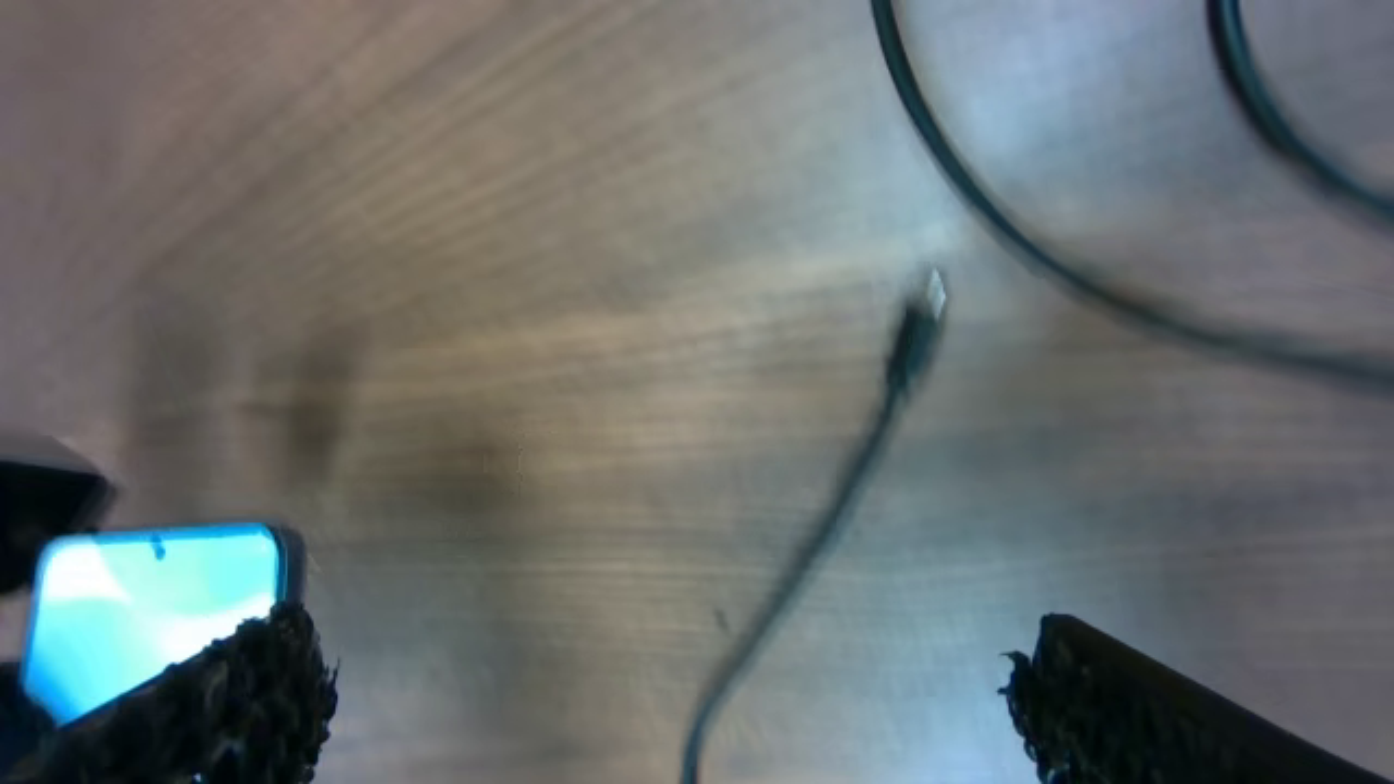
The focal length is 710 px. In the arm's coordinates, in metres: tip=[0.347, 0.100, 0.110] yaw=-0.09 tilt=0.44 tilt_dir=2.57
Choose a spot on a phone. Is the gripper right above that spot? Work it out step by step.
Phone: pixel (153, 599)
Going straight down, the gripper lands at: (854, 425)
Error right in the image ≈ -0.145 m
Error up in the image ≈ -0.032 m
Image right, in the arm's axes = (cos(yaw), sin(yaw)) = (cos(-0.09), sin(-0.09)) = (0.996, -0.090)
Image up, in the arm's axes = (-sin(yaw), cos(yaw)) = (0.090, 0.996)
Move = error right × image right + error up × image up = -0.145 × (0.996, -0.090) + (-0.032) × (0.090, 0.996) = (-0.147, -0.019) m
New position = tip + move = (0.347, 0.100) + (-0.147, -0.019) = (0.200, 0.081) m
Distance to move = √((-0.147)² + (-0.019)²) = 0.148 m
Lined up (within 0.02 m)? 0.148 ≥ 0.02, so no
